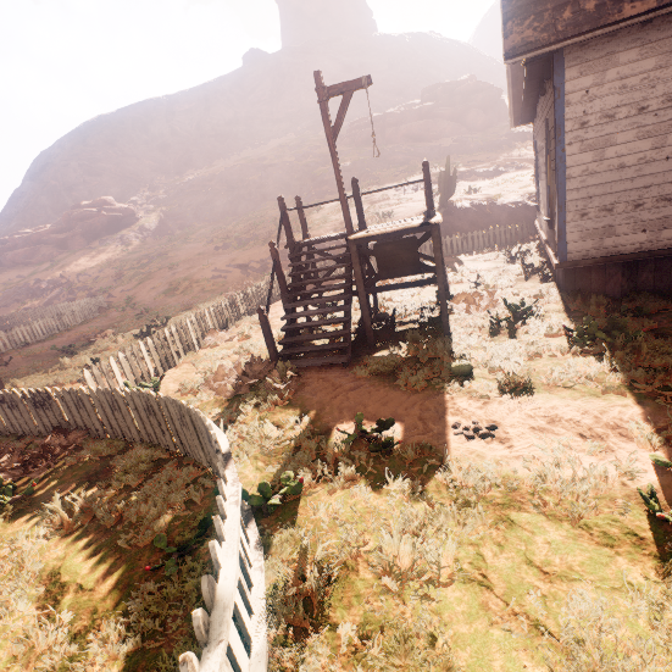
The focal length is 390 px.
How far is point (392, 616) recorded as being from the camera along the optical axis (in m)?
2.85

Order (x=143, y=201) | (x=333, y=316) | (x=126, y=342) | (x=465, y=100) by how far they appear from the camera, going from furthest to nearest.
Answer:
1. (x=143, y=201)
2. (x=465, y=100)
3. (x=126, y=342)
4. (x=333, y=316)

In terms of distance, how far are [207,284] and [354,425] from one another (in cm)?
2258

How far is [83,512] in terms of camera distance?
499 centimetres

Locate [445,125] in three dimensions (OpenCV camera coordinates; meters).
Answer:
(11.77, -22.39, 42.14)

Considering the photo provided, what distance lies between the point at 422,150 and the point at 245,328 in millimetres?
35482

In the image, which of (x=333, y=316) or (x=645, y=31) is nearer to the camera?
(x=645, y=31)

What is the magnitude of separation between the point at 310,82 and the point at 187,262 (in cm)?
4734

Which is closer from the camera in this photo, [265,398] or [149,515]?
[149,515]

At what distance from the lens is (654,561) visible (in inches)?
109

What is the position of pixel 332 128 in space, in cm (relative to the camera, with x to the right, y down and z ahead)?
(-6, -423, 819)

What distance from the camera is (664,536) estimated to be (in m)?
2.94

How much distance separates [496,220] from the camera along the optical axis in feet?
68.5

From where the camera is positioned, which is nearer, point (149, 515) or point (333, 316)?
point (149, 515)

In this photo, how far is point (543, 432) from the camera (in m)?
4.55

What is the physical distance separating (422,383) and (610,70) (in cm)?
673

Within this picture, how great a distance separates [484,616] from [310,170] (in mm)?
46176

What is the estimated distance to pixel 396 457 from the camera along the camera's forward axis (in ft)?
15.3

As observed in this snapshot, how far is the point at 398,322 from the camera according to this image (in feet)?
33.2

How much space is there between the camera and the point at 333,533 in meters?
3.77

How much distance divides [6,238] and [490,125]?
54.9 meters

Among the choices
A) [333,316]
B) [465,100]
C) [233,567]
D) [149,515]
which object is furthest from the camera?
[465,100]

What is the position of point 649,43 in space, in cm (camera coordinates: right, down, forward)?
(547, -508, 681)
